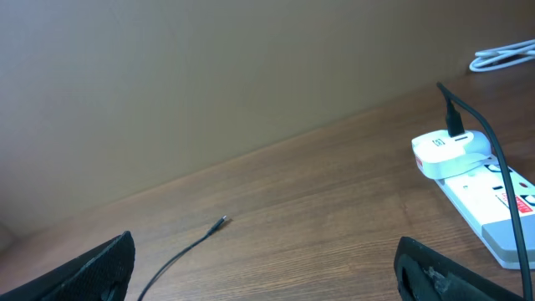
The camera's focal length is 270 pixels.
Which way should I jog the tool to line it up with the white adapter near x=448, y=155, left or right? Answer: right
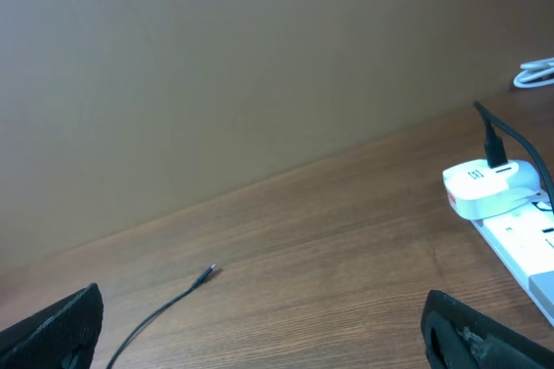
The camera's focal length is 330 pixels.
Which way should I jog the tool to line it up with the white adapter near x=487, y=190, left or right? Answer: right
